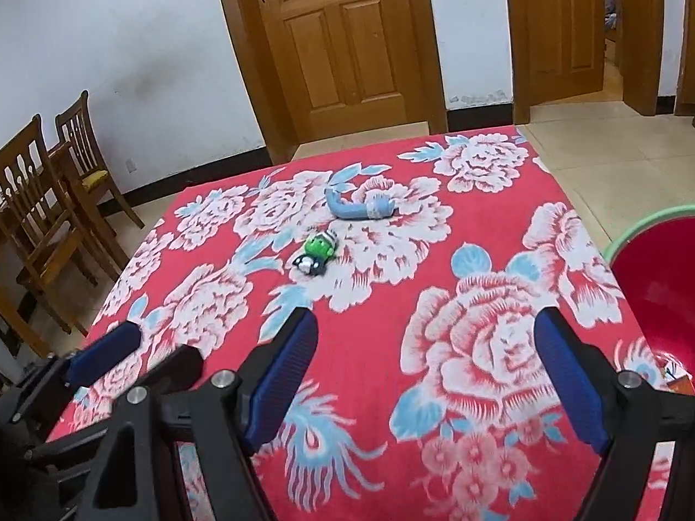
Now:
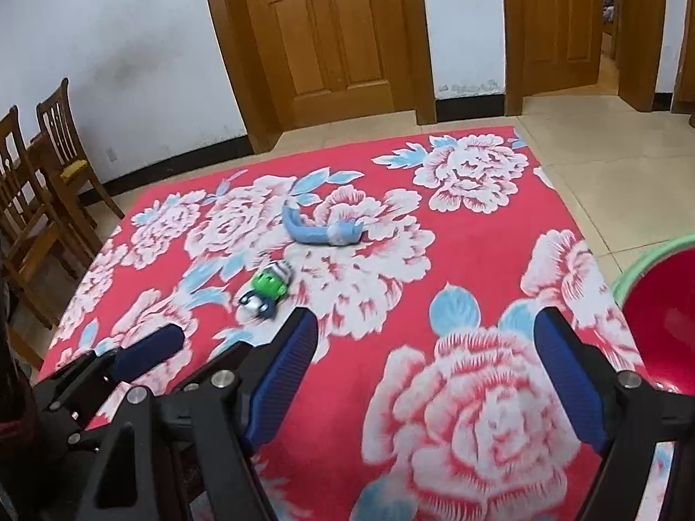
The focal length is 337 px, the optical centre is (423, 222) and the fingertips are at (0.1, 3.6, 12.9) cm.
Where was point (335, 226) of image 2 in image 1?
[373, 203]
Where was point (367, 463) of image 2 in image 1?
[404, 374]
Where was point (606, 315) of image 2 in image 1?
[592, 262]
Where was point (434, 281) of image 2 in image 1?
[454, 241]
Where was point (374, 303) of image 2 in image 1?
[407, 258]
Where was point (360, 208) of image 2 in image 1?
[390, 192]
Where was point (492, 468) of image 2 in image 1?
[505, 373]
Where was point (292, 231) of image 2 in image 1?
[335, 210]
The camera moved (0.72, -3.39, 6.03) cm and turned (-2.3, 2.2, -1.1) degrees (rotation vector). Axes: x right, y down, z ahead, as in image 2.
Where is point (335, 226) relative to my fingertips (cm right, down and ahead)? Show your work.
In image 1: (373, 203)
Lens distortion: small
With the camera's turn undone = (373, 203) rotated by (2.3, -2.2, 1.1) degrees = (360, 188)
Disparity in y = 188 - 226 = -38 px
Pixels from centre = 188 - 222 = -34 px
Depth = (focal length * move down - pixels from centre * move ahead) / disparity = (337 * (-3.39) - (-34) * 6.03) / (-38) = (-1142.43 - (-205.02)) / (-38) = -937.41 / (-38) = 24.7 cm
Right of the camera ≈ -6.6 cm
Down from the camera ≈ 0.3 cm
From the fingertips = (right, down, depth) - fingertips = (-6.6, 0.3, 24.7) - (0.1, 3.6, 12.9) = (-6.7, -3.3, 11.8) cm
Between the fingers? no
